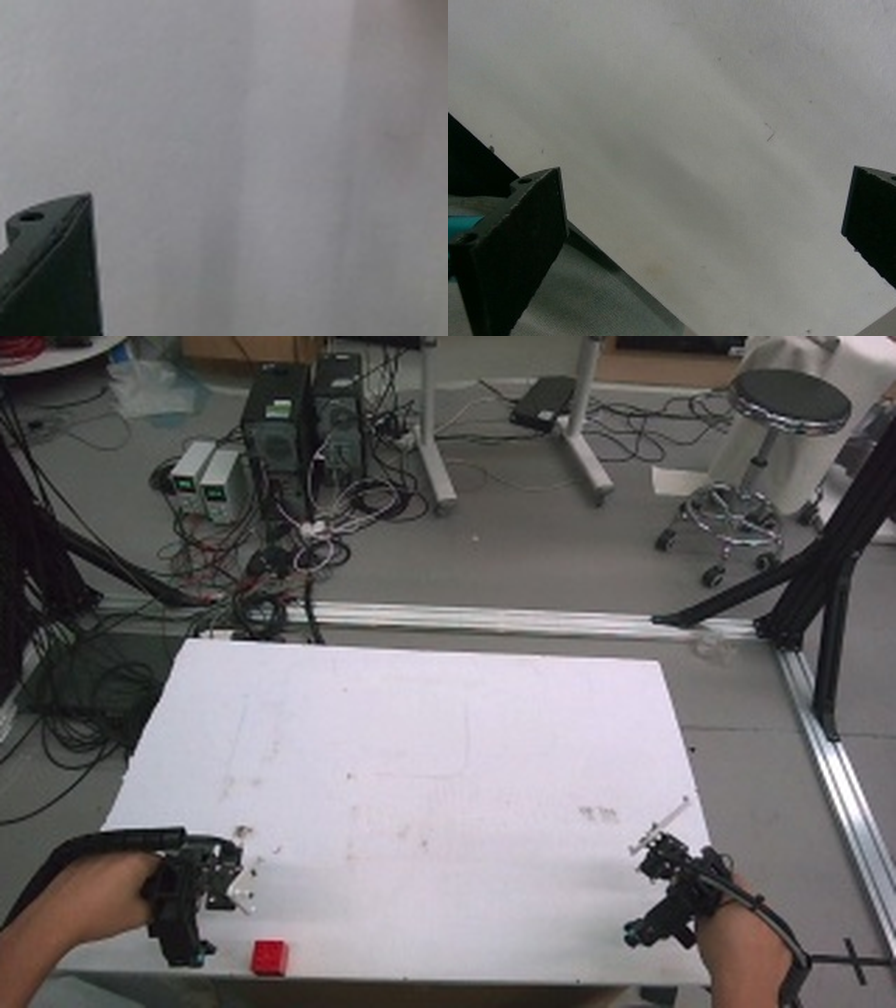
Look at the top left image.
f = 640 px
Seen from the camera, the spot at pixel (107, 119) lies at a depth of 6.2 in.
From the lens, the spot at pixel (199, 263) is about 6.5 in away.
The estimated depth of the spot at pixel (240, 257) from the camera is 6.4 in.
